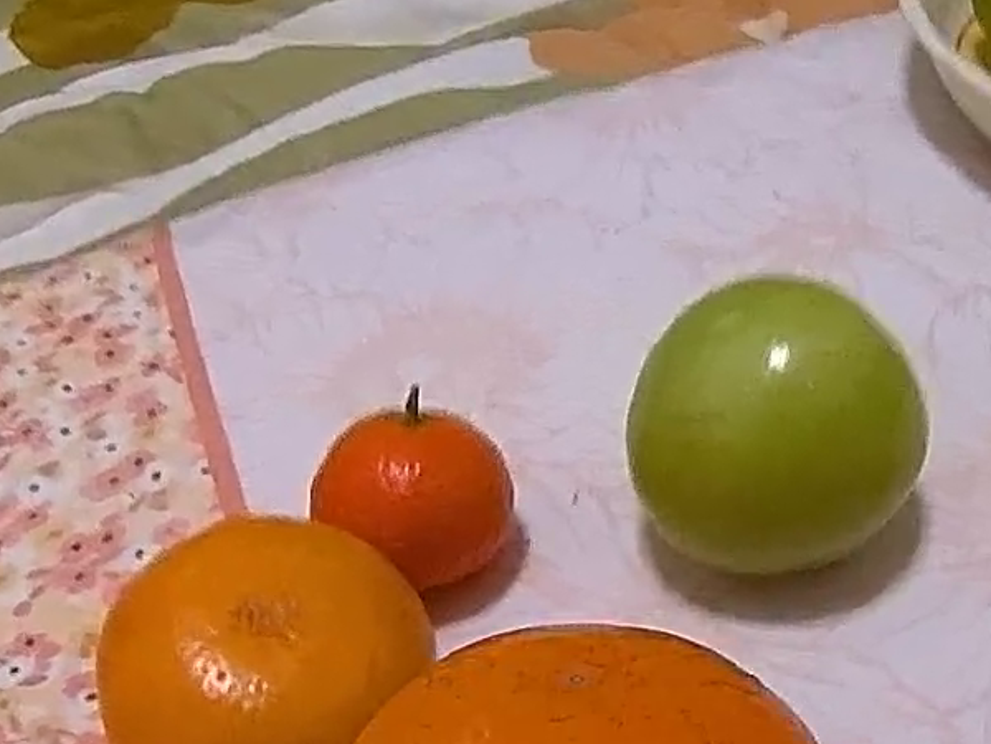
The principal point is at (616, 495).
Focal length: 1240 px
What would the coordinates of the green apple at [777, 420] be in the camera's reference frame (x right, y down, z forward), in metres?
0.032, -0.017, 0.210
